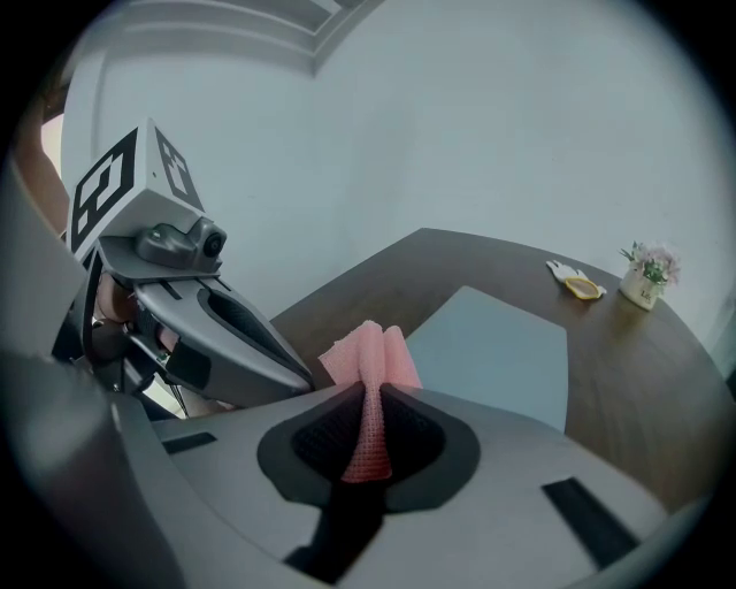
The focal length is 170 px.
Q1. Relative to the pink cloth seen at 372,357, how far back does the spot at 511,273 sit, in cm? Just the number.
A1. 19.4

Q2. Camera-to-spot at 482,205 range, in cm? Just the number.
A2. 54.1

Q3. Distance from camera: which is greater, the spot at 531,327 or the spot at 442,411?
A3. spot at 531,327

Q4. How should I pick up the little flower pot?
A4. Grip the pot gently, avoiding the flowers, and keep it upright.

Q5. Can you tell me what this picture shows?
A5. A gripper holds a pink cloth over a dark table with a pale blue-grey flat sheet, a small pot of flowers and a white and yellow item, while a second gripper with black and white markers is at the left.

Q6. Which one is closer to the lens, the spot at 477,191 or the spot at 400,407, in this image?
A6. spot at 400,407

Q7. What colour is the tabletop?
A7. The tabletop is dark brown.

